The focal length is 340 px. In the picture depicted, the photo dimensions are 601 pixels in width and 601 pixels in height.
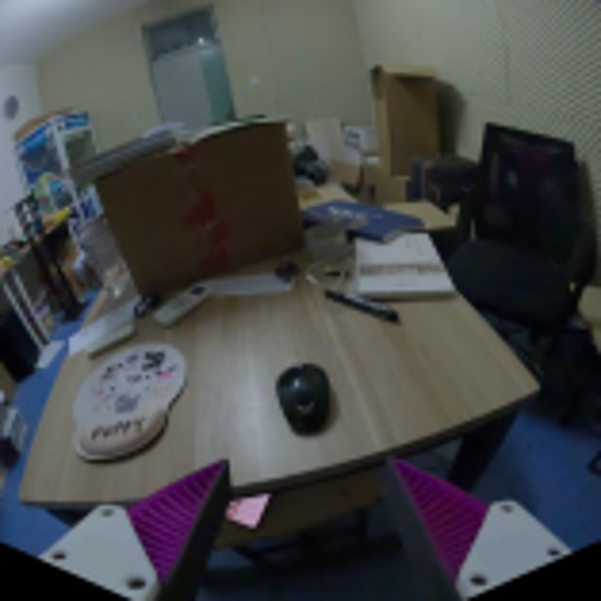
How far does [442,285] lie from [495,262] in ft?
2.602

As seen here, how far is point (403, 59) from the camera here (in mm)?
2274

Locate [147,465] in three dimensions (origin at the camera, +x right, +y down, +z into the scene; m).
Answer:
(-0.199, 0.207, 0.361)

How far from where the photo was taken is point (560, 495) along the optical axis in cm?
71.5

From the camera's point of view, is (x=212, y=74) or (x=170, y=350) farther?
(x=212, y=74)

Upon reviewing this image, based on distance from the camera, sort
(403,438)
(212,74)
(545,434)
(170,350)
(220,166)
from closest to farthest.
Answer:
1. (403,438)
2. (170,350)
3. (220,166)
4. (545,434)
5. (212,74)

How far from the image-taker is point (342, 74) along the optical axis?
3222 mm

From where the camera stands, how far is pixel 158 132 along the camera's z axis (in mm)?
639

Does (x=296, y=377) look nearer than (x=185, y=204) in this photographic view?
Yes

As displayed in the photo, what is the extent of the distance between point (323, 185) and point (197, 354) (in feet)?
3.132

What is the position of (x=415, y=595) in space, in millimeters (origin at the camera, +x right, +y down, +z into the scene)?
(328, 804, 605)

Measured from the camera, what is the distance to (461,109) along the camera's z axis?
178.9 centimetres

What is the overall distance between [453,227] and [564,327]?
80.6 centimetres

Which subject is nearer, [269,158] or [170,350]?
[170,350]

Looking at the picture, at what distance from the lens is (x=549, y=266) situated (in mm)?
1079

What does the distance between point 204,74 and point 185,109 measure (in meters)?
0.476

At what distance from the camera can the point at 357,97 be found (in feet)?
11.130

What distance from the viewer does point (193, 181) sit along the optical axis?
2.097 ft

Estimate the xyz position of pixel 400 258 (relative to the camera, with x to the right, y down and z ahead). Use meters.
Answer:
(0.202, -0.089, 0.660)

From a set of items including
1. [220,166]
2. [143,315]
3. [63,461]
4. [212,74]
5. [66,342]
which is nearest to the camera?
[63,461]

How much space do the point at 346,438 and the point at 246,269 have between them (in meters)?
0.496

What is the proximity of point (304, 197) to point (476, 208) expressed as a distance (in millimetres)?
775

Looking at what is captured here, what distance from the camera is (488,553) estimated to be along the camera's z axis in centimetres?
6.0
